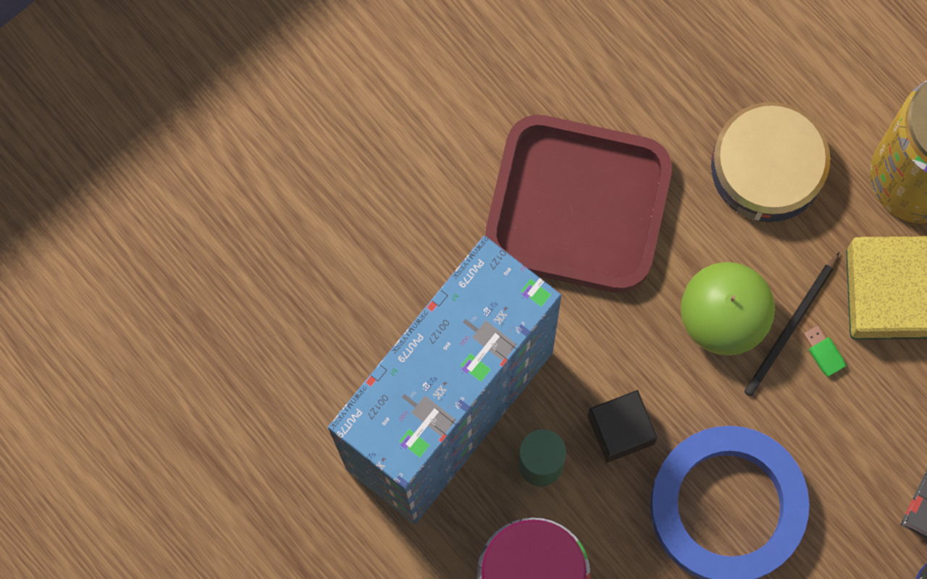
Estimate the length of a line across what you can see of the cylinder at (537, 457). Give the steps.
Physical size ≈ 3.1 cm
Endpoints: (519, 455), (564, 460)
Size in the image = √((564 - 519)² + (460 - 455)²) = 45 px
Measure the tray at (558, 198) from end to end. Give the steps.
Physical size ≈ 12.4 cm
Endpoints: (495, 185), (660, 221)
Size in the image = √((660 - 495)² + (221 - 185)²) = 169 px
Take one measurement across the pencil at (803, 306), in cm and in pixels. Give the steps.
Physical size ≈ 12.8 cm
Endpoints: (747, 394), (839, 251)
Size in the image = √((839 - 747)² + (394 - 251)²) = 170 px
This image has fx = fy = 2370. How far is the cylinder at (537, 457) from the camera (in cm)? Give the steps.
Distance = focal length · physical size / size in the image = 2370 · 3.1 / 45 = 163.3 cm
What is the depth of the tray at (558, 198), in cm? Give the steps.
Distance = focal length · physical size / size in the image = 2370 · 12.4 / 169 = 173.9 cm
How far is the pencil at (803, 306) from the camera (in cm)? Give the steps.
Distance = focal length · physical size / size in the image = 2370 · 12.8 / 170 = 178.4 cm
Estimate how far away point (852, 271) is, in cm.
172.7
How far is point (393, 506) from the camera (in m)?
1.709
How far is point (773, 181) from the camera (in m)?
1.734
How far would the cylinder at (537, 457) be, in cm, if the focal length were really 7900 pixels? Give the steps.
Distance = focal length · physical size / size in the image = 7900 · 3.1 / 45 = 544.2 cm
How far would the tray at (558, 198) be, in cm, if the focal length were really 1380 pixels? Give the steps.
Distance = focal length · physical size / size in the image = 1380 · 12.4 / 169 = 101.3 cm
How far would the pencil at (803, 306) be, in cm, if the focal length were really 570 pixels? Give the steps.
Distance = focal length · physical size / size in the image = 570 · 12.8 / 170 = 42.9 cm
